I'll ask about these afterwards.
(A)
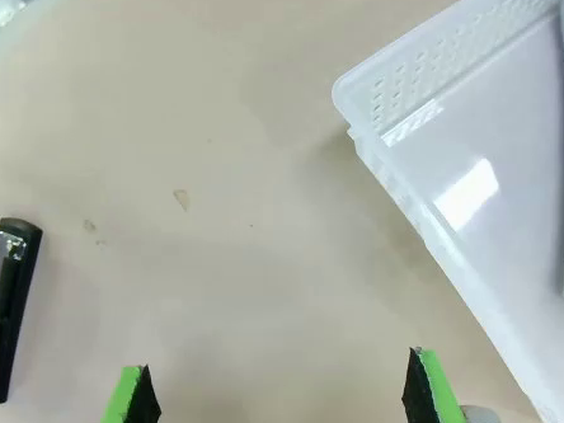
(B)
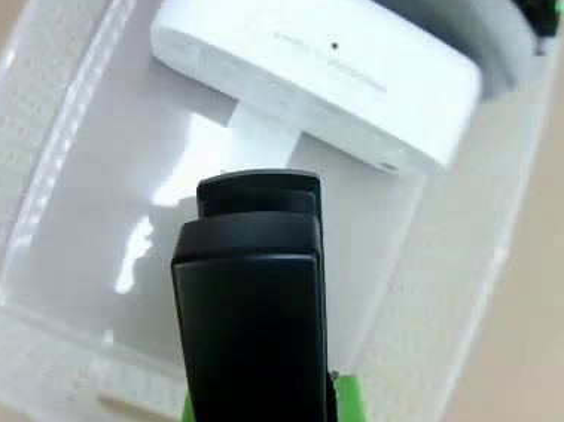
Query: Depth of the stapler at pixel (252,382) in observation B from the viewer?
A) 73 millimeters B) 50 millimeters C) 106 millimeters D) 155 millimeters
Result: C)
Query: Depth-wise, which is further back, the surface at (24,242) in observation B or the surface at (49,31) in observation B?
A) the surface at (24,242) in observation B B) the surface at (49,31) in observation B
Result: A)
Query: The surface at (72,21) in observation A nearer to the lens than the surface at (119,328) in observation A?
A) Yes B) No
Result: B)
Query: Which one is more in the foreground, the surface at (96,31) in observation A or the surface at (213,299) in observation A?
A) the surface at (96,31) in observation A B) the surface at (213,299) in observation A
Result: B)
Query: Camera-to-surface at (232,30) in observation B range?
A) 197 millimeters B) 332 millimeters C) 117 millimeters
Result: A)
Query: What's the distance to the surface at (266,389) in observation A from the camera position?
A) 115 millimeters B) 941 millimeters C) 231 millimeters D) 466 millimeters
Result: C)
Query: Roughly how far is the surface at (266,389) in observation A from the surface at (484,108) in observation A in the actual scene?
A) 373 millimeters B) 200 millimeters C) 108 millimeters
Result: B)
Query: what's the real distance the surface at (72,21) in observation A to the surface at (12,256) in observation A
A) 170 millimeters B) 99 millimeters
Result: A)
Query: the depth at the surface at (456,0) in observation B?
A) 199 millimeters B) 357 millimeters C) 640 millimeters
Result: A)
